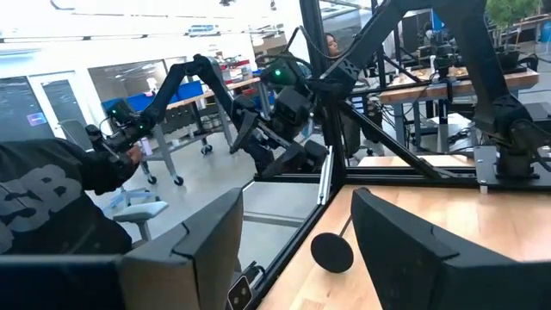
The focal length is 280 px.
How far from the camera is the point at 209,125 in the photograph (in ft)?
13.804

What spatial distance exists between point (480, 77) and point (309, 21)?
0.355 meters

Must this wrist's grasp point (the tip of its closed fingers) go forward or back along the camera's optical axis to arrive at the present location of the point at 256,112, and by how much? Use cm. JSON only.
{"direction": "forward", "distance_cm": 37.2}

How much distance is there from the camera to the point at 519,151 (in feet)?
1.709

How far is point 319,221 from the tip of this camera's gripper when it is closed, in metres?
0.504

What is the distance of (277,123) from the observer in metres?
0.485

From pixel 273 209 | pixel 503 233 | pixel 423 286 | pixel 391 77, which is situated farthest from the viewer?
pixel 273 209

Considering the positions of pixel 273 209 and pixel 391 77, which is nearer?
pixel 391 77

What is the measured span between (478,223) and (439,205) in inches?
3.04

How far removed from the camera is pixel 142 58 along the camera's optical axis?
4970 mm

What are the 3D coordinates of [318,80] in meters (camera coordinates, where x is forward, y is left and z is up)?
(0.512, -0.080, 0.132)

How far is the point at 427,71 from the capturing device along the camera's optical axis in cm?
200.7

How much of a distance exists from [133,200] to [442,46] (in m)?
3.368

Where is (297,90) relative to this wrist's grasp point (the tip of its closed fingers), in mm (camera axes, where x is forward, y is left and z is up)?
(399, -32, 131)

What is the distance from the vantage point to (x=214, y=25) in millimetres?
5502

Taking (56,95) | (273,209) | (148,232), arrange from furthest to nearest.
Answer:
(56,95) → (273,209) → (148,232)

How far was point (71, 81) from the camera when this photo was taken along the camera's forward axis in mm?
4363

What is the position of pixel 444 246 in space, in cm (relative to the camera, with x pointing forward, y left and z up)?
(6.3, -3.9, -2.1)

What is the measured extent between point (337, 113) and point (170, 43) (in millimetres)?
5336

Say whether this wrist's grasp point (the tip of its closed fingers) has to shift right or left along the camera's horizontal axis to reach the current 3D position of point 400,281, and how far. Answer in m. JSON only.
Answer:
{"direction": "right", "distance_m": 0.023}

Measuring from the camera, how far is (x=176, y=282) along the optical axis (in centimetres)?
5.0

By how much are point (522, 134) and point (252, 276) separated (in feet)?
1.744

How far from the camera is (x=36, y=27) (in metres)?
4.083

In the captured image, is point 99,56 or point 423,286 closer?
point 423,286

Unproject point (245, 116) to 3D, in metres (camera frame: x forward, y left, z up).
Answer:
(0.475, 0.048, 0.061)

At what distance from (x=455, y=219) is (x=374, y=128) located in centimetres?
24.5
